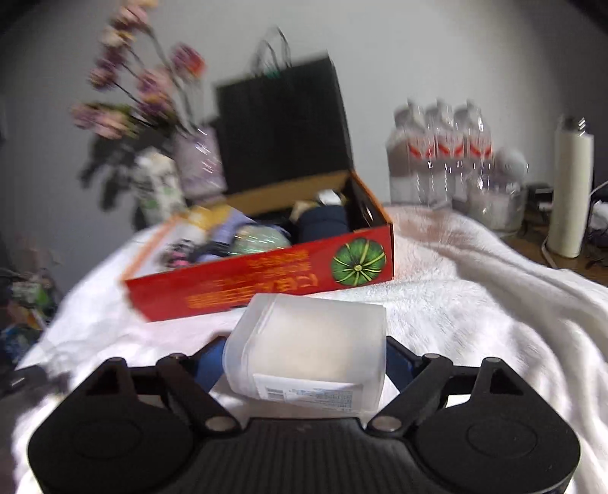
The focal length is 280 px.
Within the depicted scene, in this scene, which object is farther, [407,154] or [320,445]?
[407,154]

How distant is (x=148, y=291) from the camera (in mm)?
297

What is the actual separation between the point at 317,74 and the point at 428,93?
0.767ft

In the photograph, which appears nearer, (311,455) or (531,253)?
(311,455)

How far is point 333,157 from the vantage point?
0.469 m

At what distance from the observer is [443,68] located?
407 mm

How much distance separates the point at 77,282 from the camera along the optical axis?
1120 millimetres

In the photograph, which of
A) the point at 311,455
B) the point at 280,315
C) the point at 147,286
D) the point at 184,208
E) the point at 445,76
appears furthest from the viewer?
the point at 184,208

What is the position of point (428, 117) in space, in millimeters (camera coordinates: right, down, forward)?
(249, -315, 470)

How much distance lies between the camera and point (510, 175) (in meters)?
0.434

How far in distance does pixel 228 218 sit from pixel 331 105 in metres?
0.259

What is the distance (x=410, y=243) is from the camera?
0.344m

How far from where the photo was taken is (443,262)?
0.283 metres

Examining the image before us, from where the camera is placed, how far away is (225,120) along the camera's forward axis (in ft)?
1.586

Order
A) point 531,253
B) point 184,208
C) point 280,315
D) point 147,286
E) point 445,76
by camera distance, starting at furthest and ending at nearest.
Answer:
point 184,208, point 445,76, point 531,253, point 147,286, point 280,315

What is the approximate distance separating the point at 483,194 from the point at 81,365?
1.760ft

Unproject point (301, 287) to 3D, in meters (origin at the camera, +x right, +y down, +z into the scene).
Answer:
(-0.004, 0.015, 0.297)

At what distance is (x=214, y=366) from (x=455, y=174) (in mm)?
565

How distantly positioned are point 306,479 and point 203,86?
0.733 meters

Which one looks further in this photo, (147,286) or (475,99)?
(475,99)

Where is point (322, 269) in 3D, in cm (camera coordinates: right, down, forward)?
(1.7, -0.4, 28.4)

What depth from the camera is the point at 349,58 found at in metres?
0.448

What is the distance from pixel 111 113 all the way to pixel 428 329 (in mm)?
654
